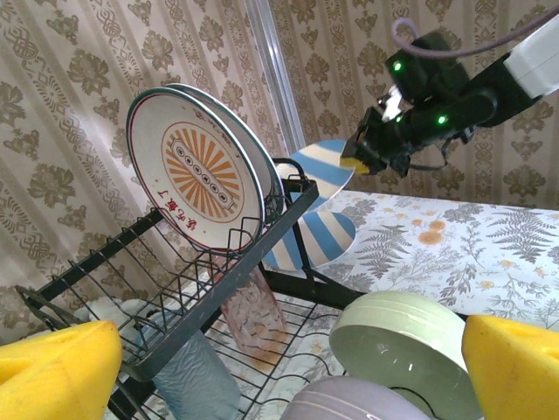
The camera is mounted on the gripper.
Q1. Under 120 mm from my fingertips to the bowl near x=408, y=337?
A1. nope

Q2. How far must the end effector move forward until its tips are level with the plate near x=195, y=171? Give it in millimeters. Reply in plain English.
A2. 296 mm more.

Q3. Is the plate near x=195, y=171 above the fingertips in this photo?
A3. Yep.

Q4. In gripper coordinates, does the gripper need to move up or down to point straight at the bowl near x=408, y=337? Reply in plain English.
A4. In the tool frame, pointing straight at the bowl near x=408, y=337 requires the gripper to move down.

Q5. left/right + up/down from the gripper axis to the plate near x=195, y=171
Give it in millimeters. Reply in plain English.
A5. To center the plate near x=195, y=171 on the tool axis, the gripper moves 102 mm left and 56 mm down.

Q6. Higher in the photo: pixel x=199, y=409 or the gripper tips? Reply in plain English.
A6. In the photo, the gripper tips appear higher than pixel x=199, y=409.

